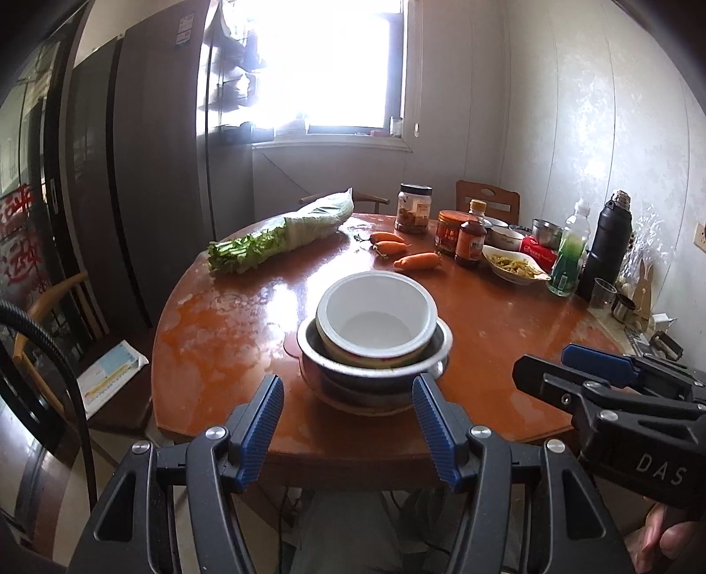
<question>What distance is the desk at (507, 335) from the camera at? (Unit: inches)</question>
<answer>About 14.6 in.</answer>
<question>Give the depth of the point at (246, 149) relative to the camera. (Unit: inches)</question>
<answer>Close to 46.6 in.</answer>
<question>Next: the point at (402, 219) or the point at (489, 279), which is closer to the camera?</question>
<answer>It looks like the point at (489, 279) is nearer.</answer>
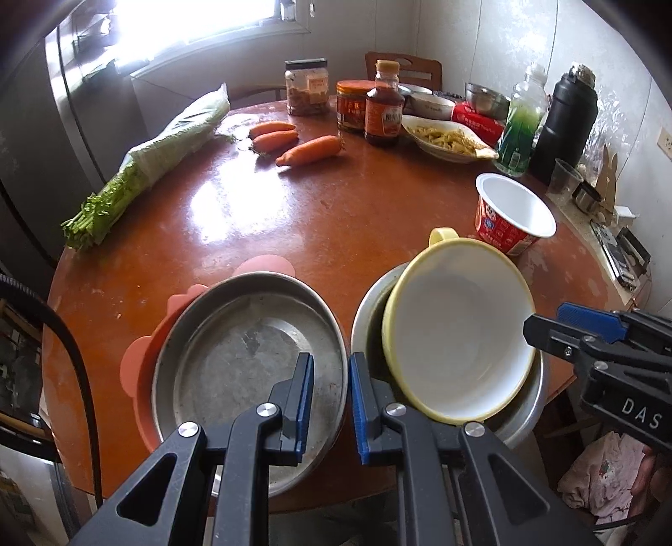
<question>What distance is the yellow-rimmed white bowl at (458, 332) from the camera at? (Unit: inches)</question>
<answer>About 5.7 in.</answer>
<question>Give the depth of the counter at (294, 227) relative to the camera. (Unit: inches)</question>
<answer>Close to 10.4 in.</answer>
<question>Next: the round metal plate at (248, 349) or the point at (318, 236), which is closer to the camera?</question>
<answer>It looks like the round metal plate at (248, 349) is nearer.</answer>
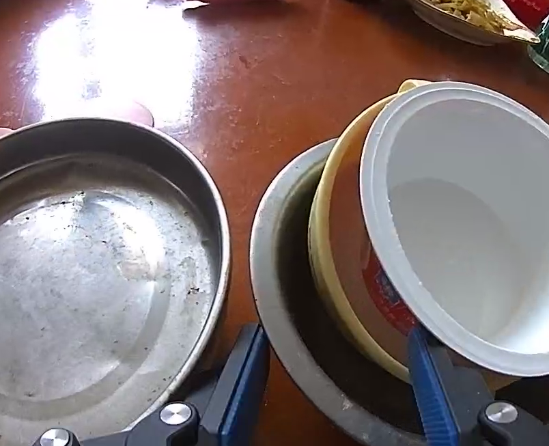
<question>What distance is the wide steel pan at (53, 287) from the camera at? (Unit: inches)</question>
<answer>About 6.0 in.</answer>
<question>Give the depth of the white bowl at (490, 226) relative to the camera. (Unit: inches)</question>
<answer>Close to 6.1 in.</answer>
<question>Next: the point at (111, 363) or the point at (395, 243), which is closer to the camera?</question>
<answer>It looks like the point at (395, 243) is nearer.</answer>
